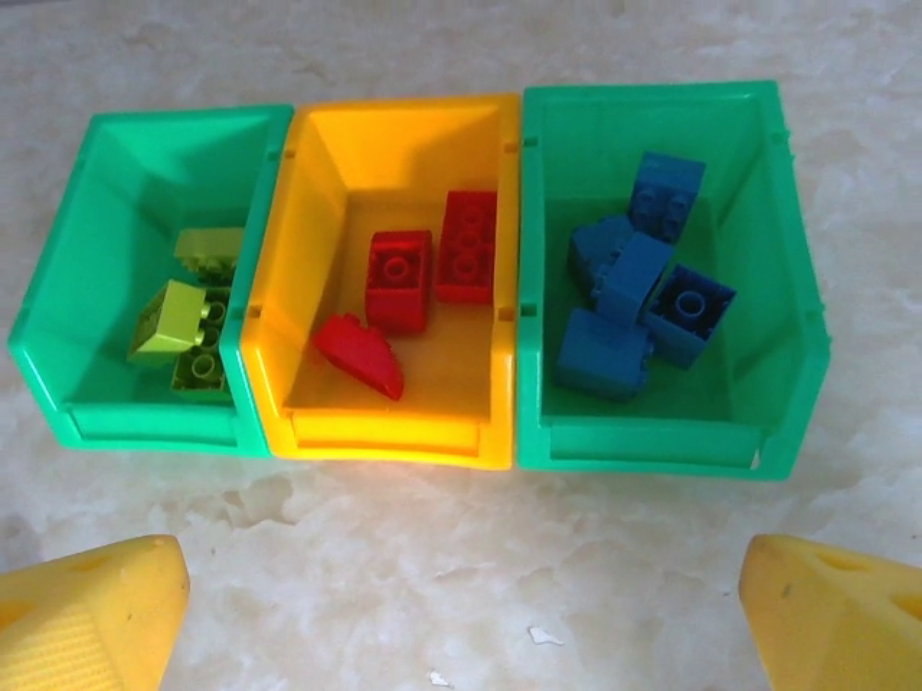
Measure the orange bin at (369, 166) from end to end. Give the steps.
Actual size ≈ 18.2 cm
Opposite edges: (375, 458), (384, 101)
Size in pixels = √((384 - 375)² + (458 - 101)²) = 357 px
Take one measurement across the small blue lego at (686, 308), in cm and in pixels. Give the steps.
Actual size ≈ 4.5 cm
Opposite edges: (660, 356), (705, 277)
Size in pixels = √((705 - 660)² + (356 - 277)²) = 91 px
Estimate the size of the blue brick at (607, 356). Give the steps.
Actual size ≈ 4.1 cm
Opposite edges: (562, 344), (646, 367)
Size in pixels = √((646 - 562)² + (367 - 344)²) = 87 px
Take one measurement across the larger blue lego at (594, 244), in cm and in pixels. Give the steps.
Actual size ≈ 3.9 cm
Opposite edges: (571, 274), (617, 216)
Size in pixels = √((617 - 571)² + (274 - 216)²) = 74 px
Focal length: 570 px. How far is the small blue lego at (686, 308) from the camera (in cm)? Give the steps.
Distance from the camera = focal length · actual size / size in pixels = 570 · 4.5 / 91 = 28.2 cm
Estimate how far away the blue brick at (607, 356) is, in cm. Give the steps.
Distance from the camera = focal length · actual size / size in pixels = 570 · 4.1 / 87 = 26.9 cm
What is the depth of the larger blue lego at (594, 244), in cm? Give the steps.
Distance from the camera = focal length · actual size / size in pixels = 570 · 3.9 / 74 = 30.0 cm
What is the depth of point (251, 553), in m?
0.297
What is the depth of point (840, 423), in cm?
28.1
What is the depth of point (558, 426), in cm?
25.1
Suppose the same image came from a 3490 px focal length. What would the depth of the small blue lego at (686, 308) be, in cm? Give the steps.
Distance from the camera = focal length · actual size / size in pixels = 3490 · 4.5 / 91 = 172.6 cm
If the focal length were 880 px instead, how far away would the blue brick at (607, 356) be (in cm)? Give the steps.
Distance from the camera = focal length · actual size / size in pixels = 880 · 4.1 / 87 = 41.5 cm
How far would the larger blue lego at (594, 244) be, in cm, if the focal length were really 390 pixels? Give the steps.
Distance from the camera = focal length · actual size / size in pixels = 390 · 3.9 / 74 = 20.6 cm
